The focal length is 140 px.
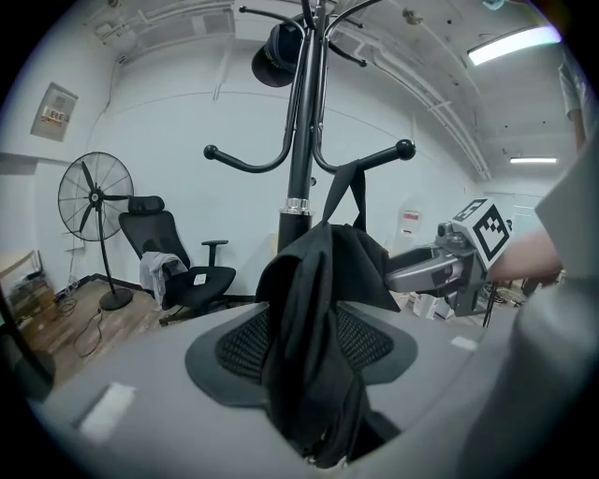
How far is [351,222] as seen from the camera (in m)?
1.442

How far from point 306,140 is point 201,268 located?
1.270m

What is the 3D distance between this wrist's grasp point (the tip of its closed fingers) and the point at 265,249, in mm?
1215

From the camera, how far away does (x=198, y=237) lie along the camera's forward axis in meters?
1.099

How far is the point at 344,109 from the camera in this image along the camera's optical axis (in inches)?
46.68

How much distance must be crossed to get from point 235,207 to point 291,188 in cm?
111.4

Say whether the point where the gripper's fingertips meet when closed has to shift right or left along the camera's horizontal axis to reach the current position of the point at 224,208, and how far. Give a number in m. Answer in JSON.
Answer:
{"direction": "left", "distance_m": 0.666}

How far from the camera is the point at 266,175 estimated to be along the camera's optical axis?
1156 mm

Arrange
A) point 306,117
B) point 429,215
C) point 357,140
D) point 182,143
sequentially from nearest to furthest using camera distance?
point 306,117, point 182,143, point 357,140, point 429,215

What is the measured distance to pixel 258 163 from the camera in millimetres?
1118

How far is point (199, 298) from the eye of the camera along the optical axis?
65.7 cm

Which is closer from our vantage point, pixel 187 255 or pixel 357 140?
pixel 187 255

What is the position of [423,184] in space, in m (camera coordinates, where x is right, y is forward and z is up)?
(1.838, 1.646, 0.776)

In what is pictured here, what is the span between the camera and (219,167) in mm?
1039

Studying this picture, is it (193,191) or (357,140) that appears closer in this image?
(193,191)

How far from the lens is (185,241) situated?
1070mm

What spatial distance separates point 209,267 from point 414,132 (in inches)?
120.84

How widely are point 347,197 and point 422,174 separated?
1450mm

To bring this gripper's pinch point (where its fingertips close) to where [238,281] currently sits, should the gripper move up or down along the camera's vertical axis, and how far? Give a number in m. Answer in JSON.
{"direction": "down", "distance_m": 0.379}

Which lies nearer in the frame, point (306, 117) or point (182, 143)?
point (306, 117)

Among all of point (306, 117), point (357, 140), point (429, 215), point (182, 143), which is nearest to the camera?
point (306, 117)

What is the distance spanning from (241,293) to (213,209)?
2.766ft

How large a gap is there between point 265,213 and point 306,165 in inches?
42.81

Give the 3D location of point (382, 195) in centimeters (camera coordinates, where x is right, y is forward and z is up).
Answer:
(95.6, 148.6, 47.5)

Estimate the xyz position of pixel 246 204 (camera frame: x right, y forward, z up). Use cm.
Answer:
(-46.7, 116.2, 27.8)

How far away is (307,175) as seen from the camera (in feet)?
0.617

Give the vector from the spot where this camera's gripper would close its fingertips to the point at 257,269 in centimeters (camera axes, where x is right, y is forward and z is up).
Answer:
(-41.6, 118.5, -26.7)
